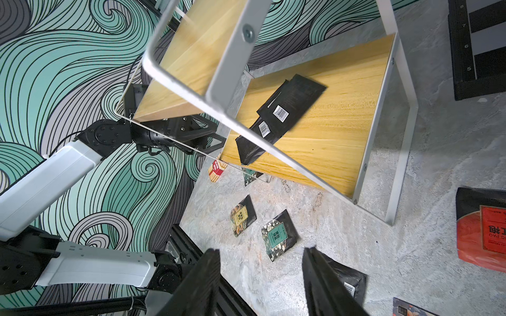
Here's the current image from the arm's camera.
**Question:** How much lateral travel brings the tool tip in line with the barcode at pixel (280, 113)?
**Answer:** Right: 35 mm.

**Question:** Teleop check: in the wrist view, should I jog up or down to line up with the barcode at pixel (280, 113), and how far?
**Answer:** Up: 16 mm.

**Question:** How far away does the barcode at pixel (280, 113) sit from the point where this was shot?
**Answer:** Approximately 289 mm.

